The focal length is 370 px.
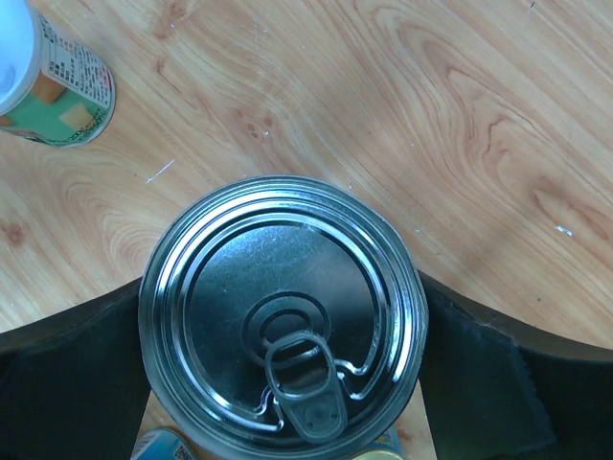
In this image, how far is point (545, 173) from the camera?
0.683 feet

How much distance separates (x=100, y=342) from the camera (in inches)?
3.71

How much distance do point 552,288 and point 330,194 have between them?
167mm

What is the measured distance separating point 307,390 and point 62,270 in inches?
7.81

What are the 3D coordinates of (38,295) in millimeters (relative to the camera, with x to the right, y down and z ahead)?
(-167, 43, 233)

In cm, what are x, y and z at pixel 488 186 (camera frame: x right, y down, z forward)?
(10.5, -2.3, 21.1)

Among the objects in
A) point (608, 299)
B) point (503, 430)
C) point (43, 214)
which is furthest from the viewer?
point (43, 214)

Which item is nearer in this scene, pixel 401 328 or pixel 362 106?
pixel 401 328

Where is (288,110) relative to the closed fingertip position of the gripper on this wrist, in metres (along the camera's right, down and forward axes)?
(-0.002, -0.089, 0.073)

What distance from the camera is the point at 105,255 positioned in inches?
9.04

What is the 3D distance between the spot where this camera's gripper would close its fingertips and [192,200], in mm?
105

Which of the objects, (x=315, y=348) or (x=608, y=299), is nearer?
(x=315, y=348)

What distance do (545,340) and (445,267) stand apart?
0.14 metres

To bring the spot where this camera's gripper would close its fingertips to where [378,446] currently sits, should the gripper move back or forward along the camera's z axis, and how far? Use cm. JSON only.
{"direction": "forward", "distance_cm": 2.0}

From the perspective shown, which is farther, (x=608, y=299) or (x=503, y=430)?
(x=608, y=299)

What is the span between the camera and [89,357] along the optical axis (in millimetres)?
90

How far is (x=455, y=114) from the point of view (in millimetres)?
214

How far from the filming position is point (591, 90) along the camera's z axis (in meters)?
0.21

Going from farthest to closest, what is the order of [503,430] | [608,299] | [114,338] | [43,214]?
[43,214] → [608,299] → [114,338] → [503,430]

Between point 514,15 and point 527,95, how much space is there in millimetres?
47

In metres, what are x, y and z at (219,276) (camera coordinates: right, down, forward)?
(-0.025, 0.015, 0.112)

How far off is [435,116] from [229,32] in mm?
135

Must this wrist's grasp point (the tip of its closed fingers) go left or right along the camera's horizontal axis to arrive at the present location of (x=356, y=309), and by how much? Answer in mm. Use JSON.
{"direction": "right", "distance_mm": 22}

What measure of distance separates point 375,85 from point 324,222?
0.460 ft

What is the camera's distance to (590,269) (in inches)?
8.04

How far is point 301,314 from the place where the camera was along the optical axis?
0.11 meters

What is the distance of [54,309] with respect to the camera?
0.760 feet
